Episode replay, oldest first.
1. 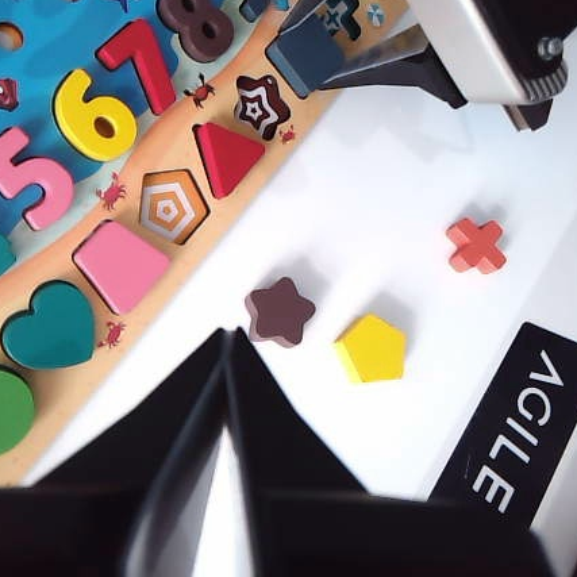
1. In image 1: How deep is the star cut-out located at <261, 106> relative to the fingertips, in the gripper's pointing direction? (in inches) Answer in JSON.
{"answer_in": 8.2}
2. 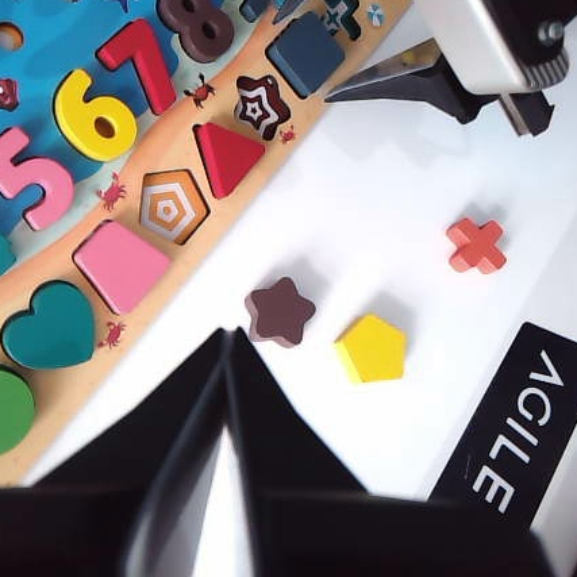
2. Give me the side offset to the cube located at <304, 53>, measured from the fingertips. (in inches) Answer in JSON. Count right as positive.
{"right_in": 0.8}
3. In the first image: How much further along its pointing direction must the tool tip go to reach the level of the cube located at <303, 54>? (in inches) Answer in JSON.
{"answer_in": 8.8}
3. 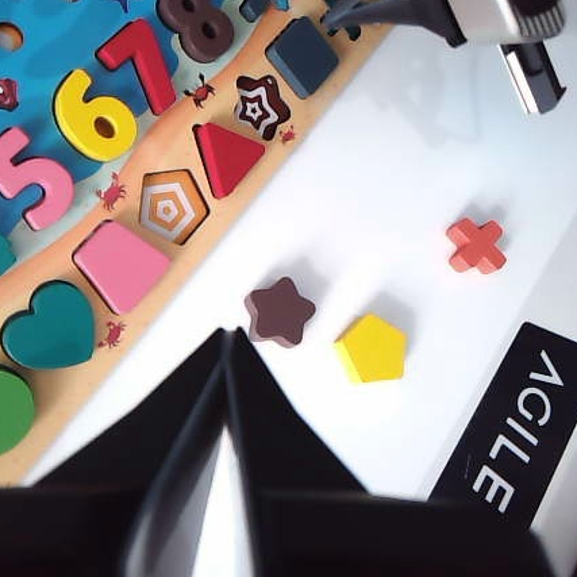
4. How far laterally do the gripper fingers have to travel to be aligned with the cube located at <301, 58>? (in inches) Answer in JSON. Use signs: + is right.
{"right_in": 0.7}
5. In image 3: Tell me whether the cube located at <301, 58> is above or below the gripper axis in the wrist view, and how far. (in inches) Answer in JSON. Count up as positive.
{"up_in": 1.0}
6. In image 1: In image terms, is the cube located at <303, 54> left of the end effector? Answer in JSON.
{"answer": false}
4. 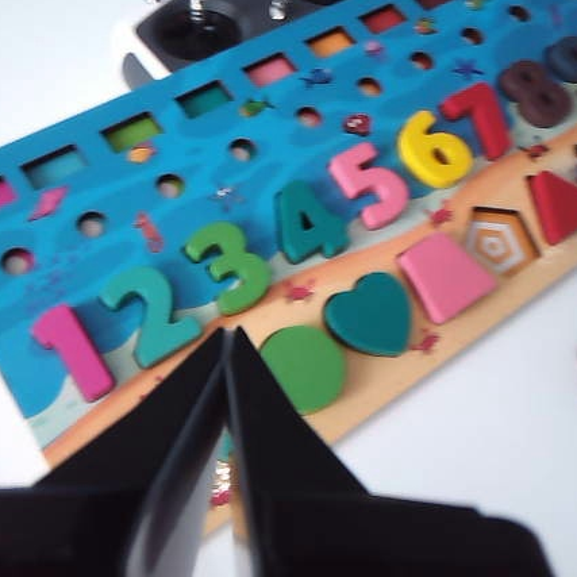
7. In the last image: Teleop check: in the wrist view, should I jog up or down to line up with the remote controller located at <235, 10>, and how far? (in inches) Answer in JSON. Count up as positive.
{"up_in": 1.8}
